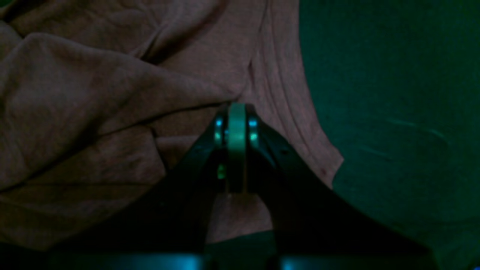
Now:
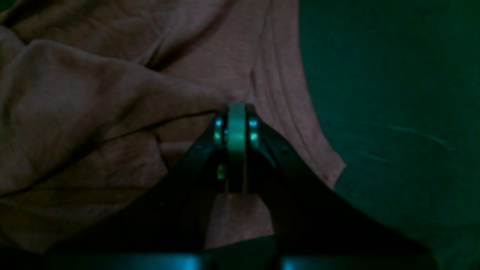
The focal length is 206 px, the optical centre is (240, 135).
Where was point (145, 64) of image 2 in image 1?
[141, 57]
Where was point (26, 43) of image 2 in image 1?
[22, 37]
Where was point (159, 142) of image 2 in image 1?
[155, 137]
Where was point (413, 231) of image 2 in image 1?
[413, 226]
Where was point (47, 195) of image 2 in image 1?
[41, 190]
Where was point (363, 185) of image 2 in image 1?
[362, 180]
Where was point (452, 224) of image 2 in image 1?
[452, 219]
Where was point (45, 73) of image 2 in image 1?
[40, 66]
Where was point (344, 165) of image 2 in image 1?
[342, 159]
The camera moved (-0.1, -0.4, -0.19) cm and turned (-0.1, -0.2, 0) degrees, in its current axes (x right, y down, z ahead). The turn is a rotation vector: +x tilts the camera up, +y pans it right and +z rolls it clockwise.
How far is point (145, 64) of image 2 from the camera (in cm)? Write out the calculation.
Same point in image 1: (141, 57)
Lens distortion: small
Without the rotation = (141, 57) rotated by (0.1, 0.2, 0) degrees = (142, 57)
Shift in y = 57 - 64 = -7 px, too small to triangulate
Depth ≈ 13.2 cm
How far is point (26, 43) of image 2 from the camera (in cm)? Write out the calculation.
Same point in image 1: (22, 37)
Lens distortion: too large to triangulate
Depth ≈ 13.7 cm
